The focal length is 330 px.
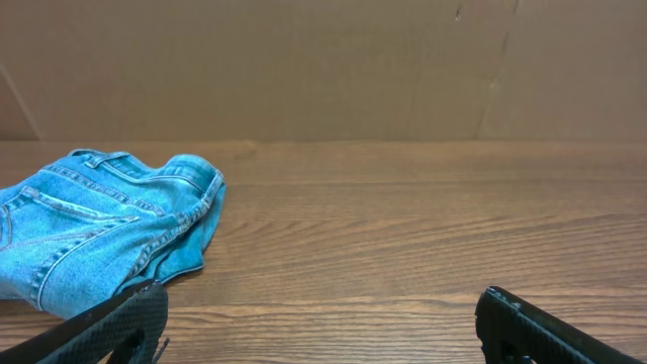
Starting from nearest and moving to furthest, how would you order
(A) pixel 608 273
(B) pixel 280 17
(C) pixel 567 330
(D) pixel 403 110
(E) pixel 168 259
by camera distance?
(C) pixel 567 330, (E) pixel 168 259, (A) pixel 608 273, (B) pixel 280 17, (D) pixel 403 110

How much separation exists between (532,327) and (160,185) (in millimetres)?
365

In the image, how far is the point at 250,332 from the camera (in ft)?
0.892

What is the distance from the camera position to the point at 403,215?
42.1cm

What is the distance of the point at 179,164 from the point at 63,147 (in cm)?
35.1

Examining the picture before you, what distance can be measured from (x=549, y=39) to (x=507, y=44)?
0.243 ft

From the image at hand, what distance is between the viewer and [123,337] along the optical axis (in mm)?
76

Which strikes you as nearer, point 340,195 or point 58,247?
point 58,247

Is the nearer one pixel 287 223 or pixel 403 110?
pixel 287 223

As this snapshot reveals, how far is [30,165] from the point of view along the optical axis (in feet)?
1.655

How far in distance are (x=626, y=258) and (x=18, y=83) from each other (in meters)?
0.884

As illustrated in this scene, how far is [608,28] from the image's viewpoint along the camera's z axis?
56.2cm

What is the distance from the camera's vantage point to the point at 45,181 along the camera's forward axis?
0.343 meters

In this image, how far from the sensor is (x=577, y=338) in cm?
6.4

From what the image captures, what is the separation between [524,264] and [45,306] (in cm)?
43.9

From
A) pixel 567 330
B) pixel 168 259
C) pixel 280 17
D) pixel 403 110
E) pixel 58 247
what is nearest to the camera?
pixel 567 330

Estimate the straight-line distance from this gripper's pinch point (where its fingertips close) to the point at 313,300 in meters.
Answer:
0.220

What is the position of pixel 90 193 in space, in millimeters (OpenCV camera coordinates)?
(-248, 11, 345)

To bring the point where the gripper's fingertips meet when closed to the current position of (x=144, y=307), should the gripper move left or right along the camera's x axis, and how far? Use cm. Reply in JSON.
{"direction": "left", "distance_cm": 4.6}

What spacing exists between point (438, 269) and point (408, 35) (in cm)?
38.5

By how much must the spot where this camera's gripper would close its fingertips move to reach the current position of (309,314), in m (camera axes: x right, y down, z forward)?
(-0.012, 0.083, 0.194)

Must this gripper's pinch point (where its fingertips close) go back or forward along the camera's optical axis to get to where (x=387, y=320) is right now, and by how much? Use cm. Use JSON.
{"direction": "forward", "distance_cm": 19.1}

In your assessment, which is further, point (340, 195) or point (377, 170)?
point (377, 170)

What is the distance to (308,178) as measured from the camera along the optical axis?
1.629 feet

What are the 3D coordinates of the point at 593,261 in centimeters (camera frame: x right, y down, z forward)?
(29.9, 8.7, 36.0)

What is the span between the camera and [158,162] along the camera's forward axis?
52.5 centimetres

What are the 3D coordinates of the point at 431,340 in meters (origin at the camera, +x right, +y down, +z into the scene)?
(0.088, 0.130, 0.270)
